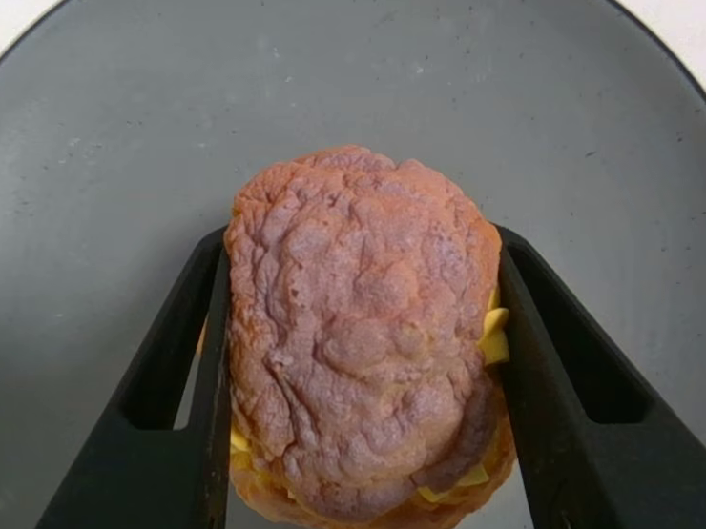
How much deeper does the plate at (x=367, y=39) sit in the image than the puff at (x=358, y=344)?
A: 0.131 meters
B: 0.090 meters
B: 0.090 meters

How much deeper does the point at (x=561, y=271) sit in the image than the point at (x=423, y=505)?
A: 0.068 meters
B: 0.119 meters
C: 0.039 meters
A: 0.068 meters

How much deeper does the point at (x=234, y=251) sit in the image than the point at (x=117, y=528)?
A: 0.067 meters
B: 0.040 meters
B: 0.040 meters

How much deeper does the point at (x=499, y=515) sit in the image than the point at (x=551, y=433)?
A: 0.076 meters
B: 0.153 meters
A: 0.076 meters

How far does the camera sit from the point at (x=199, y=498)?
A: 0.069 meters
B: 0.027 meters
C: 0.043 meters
A: 0.069 meters

